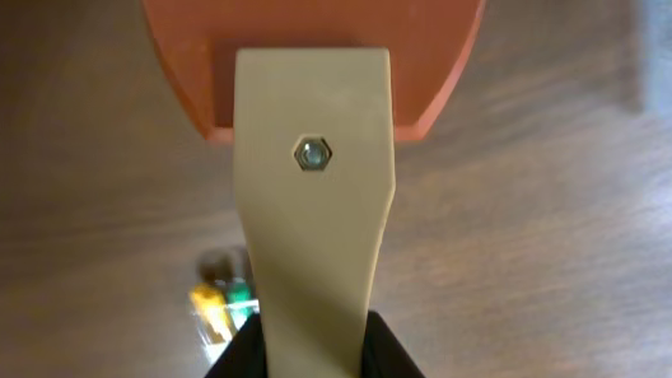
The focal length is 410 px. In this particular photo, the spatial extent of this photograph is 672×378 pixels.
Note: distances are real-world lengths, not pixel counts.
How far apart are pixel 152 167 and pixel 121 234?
0.058 m

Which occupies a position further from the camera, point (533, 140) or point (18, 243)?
point (18, 243)

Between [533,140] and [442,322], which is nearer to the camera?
[533,140]

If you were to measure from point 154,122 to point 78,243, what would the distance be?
0.113 metres

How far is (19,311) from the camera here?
0.306 metres

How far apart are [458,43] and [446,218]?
0.559 ft

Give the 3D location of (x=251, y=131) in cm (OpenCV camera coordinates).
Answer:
(-1.5, -1.0, 7.3)

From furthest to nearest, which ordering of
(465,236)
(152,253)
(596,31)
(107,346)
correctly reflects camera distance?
(107,346)
(152,253)
(465,236)
(596,31)

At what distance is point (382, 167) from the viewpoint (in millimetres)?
73

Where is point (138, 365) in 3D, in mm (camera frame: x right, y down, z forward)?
(-157, 140, 319)

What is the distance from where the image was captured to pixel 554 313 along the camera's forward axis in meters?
0.262

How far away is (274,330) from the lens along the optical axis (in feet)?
0.250

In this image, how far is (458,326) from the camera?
0.274 m

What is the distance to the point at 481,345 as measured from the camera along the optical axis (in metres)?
0.279

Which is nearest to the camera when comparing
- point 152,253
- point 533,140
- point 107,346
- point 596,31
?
point 596,31

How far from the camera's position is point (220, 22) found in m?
0.079

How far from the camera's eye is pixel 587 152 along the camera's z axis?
0.218 m

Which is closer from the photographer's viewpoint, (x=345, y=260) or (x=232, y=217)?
(x=345, y=260)

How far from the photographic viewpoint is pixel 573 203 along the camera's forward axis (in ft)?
0.756

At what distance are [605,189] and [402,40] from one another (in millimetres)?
197

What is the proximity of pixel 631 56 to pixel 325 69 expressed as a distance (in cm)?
19.0

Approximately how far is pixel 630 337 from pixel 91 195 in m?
0.352

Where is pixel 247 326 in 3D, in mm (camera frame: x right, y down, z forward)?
(-18, 28, 83)
